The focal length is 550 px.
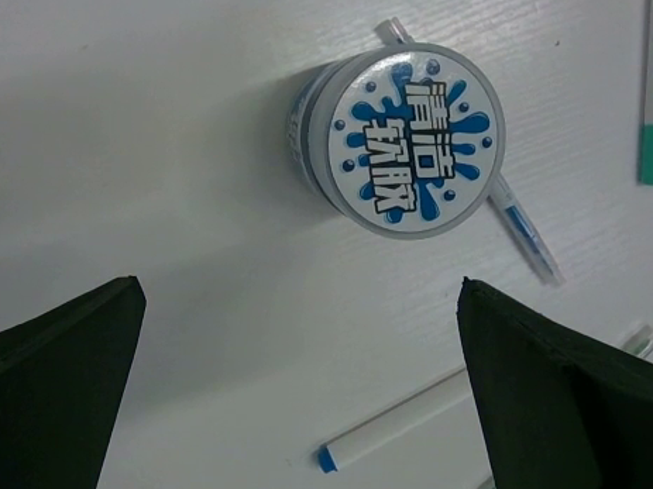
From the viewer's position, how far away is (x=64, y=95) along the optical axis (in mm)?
215

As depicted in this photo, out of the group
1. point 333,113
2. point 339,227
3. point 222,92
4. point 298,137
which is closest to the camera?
point 333,113

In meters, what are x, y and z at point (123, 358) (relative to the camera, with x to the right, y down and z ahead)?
(-0.051, 0.029, 0.139)

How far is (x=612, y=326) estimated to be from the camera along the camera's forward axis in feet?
0.974

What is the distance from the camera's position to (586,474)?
0.080 m

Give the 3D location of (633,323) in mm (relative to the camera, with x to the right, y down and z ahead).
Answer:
(166, 42, 299)

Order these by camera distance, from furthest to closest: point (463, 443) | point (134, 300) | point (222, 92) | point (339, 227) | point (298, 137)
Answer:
point (463, 443), point (339, 227), point (222, 92), point (298, 137), point (134, 300)

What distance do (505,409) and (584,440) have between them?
34 millimetres

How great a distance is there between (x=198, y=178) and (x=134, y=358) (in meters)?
0.086

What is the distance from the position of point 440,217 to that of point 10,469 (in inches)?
5.54

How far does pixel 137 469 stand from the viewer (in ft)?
0.849

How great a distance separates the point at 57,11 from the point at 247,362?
0.549ft

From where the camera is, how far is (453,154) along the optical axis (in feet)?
0.601

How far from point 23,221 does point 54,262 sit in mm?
21

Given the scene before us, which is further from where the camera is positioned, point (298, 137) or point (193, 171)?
point (193, 171)

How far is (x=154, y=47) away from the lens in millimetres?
218

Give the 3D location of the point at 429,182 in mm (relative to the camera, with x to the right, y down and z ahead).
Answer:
(34, -21, 184)

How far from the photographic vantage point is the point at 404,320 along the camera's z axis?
270mm

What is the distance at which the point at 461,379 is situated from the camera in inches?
11.10

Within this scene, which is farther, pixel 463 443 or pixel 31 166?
pixel 463 443

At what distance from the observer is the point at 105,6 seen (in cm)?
21.0

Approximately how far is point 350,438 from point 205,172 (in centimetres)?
14.8

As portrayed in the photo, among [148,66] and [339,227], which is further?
[339,227]
